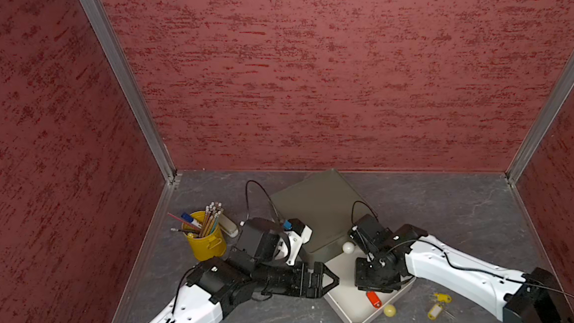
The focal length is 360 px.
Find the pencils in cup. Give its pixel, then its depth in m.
(203, 228), 0.937 m
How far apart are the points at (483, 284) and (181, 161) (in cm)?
106.2
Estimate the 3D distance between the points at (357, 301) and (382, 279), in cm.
14.9
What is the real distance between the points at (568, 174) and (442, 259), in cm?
67.7
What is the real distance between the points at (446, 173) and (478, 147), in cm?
13.2
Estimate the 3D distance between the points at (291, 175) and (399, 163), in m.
0.374
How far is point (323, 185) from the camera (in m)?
0.918
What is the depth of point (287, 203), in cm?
90.2
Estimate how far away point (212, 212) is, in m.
0.900
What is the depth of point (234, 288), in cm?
53.1
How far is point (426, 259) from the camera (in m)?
0.585
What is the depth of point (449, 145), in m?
1.182
